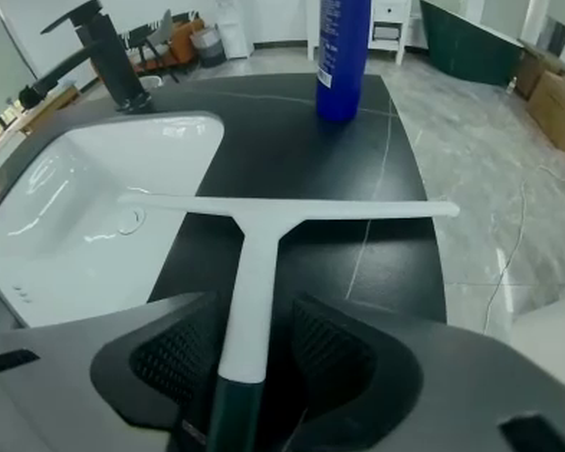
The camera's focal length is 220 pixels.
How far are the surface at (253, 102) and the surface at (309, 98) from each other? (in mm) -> About 70 mm
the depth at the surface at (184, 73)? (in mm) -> About 1955 mm
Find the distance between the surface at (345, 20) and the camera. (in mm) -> About 119 mm
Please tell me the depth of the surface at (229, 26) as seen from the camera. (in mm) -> About 1674 mm
